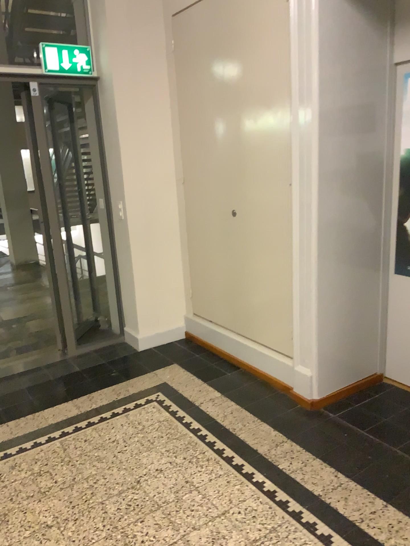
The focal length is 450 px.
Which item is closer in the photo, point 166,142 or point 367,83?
point 367,83

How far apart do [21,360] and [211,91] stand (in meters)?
2.52

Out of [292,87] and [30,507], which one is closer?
[30,507]

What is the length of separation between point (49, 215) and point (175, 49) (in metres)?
1.57

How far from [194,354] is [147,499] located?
159 cm

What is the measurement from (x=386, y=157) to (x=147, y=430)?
214 cm

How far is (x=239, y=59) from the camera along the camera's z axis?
110 inches

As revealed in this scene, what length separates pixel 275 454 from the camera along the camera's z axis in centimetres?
233

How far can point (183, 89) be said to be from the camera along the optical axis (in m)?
3.37

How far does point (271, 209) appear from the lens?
2.79 m

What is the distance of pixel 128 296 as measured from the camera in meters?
3.77

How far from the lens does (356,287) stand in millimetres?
2777

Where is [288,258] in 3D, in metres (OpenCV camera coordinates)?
(0.51, -0.05, 2.75)

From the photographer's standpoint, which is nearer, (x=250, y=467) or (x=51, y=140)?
(x=250, y=467)

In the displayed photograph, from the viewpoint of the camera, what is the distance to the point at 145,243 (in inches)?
143

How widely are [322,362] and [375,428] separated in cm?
45

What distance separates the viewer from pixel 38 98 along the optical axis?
3545 mm

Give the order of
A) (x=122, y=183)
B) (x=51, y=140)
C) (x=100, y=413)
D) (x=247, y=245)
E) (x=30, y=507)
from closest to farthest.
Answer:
(x=30, y=507) < (x=100, y=413) < (x=247, y=245) < (x=122, y=183) < (x=51, y=140)

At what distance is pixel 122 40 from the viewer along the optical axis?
10.6 ft

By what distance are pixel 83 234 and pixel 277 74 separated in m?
2.40

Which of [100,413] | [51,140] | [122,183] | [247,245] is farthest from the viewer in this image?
[51,140]

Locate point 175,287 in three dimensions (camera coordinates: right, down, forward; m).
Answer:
(-0.24, 0.18, 3.83)

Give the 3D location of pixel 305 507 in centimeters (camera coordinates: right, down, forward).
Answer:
(44, 104, 197)
